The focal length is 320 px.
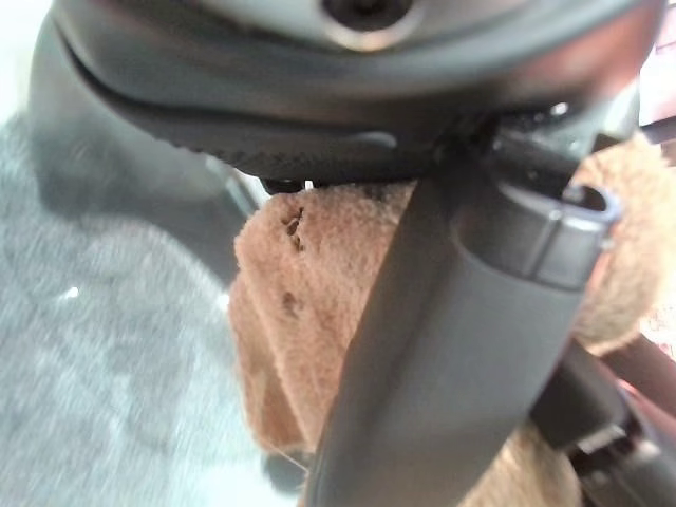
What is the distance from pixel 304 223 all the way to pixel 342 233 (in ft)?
0.040

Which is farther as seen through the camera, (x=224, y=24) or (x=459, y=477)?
(x=459, y=477)

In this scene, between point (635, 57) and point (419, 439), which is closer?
point (635, 57)

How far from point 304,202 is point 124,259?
0.190 metres

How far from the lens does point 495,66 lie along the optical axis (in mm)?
46

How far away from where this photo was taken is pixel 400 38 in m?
0.046

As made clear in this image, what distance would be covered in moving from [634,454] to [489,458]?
0.103 feet

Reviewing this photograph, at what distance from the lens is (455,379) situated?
6.0 cm

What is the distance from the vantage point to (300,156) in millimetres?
63

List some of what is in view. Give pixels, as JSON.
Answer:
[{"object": "cloth", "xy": [307, 318]}]

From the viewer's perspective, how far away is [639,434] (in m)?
0.069

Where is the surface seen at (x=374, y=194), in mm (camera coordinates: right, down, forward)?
(5, -18, 80)

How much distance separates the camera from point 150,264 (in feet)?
0.729

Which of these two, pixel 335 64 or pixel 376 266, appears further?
pixel 376 266

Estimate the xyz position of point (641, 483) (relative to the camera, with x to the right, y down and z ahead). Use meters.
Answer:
(0.063, 0.048, 0.070)

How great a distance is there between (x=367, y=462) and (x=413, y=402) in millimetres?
22

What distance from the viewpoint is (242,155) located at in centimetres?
6.7

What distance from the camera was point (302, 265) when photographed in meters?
0.085
